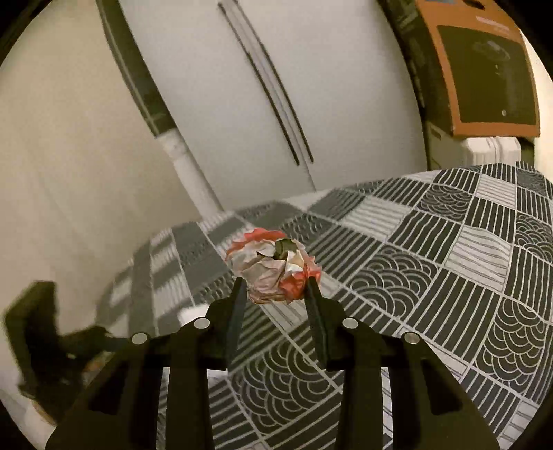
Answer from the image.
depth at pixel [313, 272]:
13 centimetres
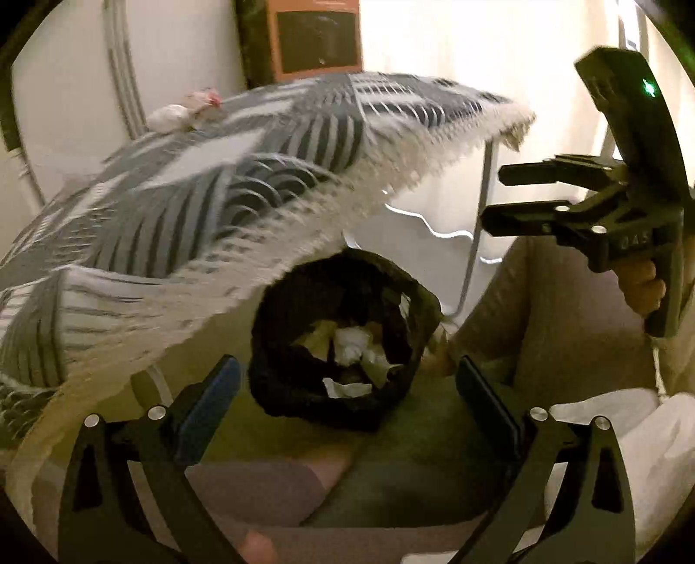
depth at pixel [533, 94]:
51 centimetres
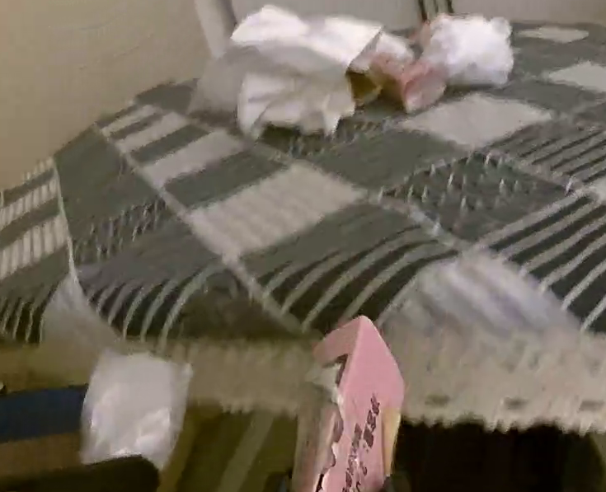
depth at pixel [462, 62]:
34 centimetres
